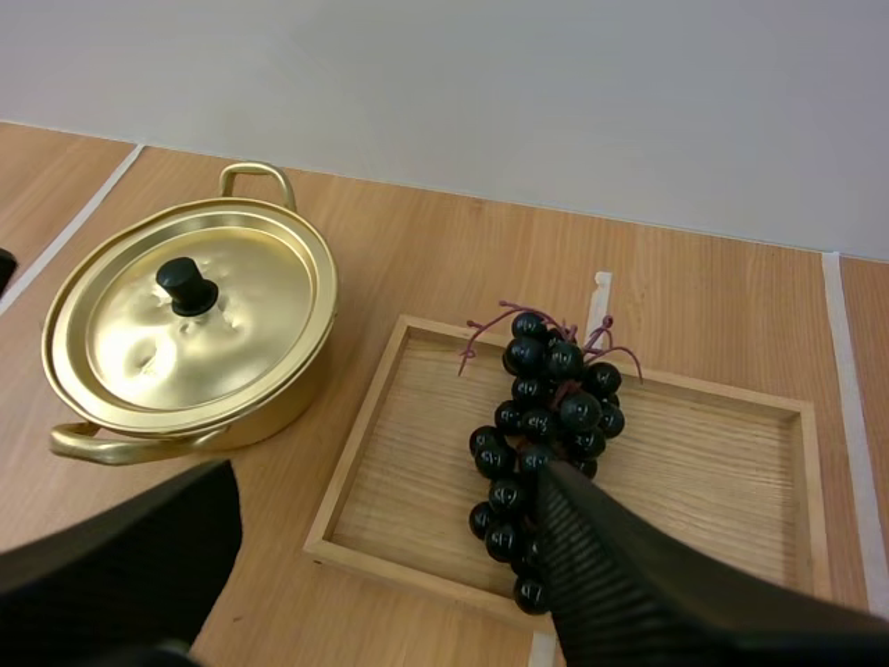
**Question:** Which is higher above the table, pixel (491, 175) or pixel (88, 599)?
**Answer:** pixel (88, 599)

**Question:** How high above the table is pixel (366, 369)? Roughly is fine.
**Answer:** 0.00 meters

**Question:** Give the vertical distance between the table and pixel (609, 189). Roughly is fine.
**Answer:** 0.03 meters

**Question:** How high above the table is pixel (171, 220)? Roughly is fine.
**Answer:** 0.08 meters

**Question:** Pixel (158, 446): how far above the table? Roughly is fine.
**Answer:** 0.07 meters

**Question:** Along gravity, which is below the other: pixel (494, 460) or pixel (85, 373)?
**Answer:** pixel (494, 460)

